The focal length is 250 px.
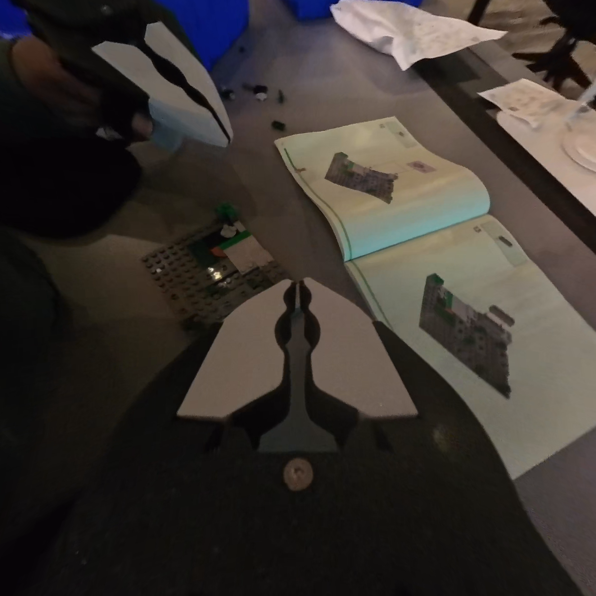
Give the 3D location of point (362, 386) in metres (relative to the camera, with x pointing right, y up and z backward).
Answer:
(0.018, -0.025, -0.071)

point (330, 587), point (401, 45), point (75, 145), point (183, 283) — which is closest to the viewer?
point (330, 587)

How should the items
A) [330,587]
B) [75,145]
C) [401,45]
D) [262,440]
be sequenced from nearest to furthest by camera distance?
[330,587], [262,440], [75,145], [401,45]

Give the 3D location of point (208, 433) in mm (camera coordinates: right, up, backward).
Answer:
(-21, -32, -60)

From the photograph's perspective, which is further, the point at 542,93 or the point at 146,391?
the point at 542,93

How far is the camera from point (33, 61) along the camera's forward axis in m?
0.194

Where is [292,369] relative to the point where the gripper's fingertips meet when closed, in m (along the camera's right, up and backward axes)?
(-0.005, -0.065, -0.053)

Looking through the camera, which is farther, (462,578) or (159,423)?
(159,423)

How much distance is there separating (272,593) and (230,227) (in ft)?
0.803

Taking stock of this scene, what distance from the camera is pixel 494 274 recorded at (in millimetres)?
240

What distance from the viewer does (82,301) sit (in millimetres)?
212

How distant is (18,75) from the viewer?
0.203m

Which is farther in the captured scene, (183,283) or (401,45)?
(401,45)

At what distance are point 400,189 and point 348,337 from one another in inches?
8.94

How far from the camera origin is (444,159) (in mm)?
295

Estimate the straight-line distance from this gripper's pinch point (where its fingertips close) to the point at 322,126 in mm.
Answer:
287

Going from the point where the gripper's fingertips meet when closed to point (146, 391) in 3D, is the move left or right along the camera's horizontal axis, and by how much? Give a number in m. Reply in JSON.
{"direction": "left", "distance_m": 0.042}

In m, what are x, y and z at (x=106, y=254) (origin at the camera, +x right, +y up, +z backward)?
(-0.177, 0.040, -0.232)

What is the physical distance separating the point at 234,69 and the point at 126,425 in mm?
491

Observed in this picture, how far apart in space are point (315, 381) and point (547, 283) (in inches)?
11.38

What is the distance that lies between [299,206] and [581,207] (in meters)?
0.326

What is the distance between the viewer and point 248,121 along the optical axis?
32.5 cm

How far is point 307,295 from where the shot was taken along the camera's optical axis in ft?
0.379

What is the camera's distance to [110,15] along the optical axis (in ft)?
0.558

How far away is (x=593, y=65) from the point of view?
189.9cm

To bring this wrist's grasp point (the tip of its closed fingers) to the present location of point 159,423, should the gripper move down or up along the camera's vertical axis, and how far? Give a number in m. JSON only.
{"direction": "down", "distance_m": 0.040}

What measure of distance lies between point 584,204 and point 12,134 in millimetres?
602
